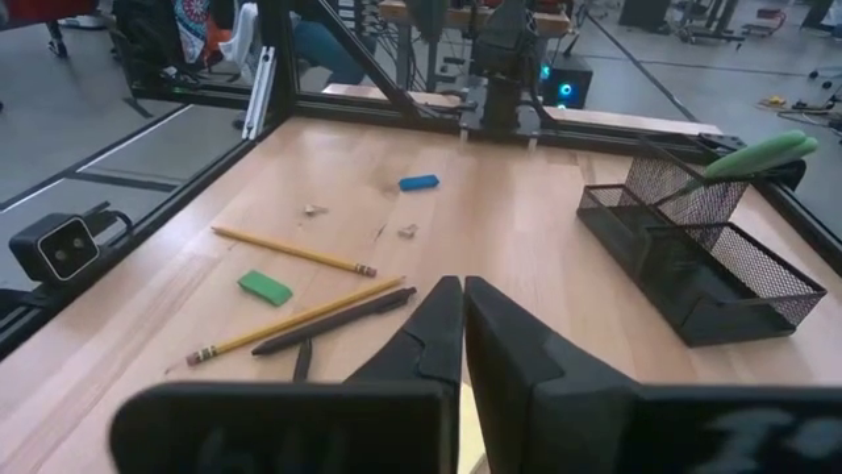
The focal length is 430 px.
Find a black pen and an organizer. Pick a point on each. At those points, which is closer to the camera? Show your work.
Black pen: at (390, 302), depth ≈ 37.1 cm
Organizer: at (674, 206), depth ≈ 43.5 cm
Comparison: 37.1 < 43.5
Answer: black pen
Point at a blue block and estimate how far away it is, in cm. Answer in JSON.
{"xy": [413, 183], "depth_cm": 54.3}
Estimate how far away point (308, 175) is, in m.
0.558
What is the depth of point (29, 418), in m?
0.278
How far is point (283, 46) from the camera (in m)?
0.666
